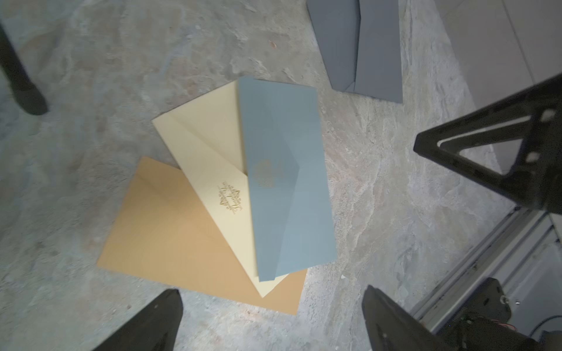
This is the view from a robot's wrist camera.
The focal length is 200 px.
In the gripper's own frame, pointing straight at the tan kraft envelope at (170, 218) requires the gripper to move down.
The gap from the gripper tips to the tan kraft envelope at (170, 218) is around 15.2 cm.
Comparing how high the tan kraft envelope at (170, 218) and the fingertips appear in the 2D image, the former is higher.
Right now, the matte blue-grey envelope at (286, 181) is 15.6 cm from the gripper tips.
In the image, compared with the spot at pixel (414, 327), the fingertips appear higher.
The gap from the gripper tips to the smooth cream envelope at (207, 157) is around 16.2 cm.
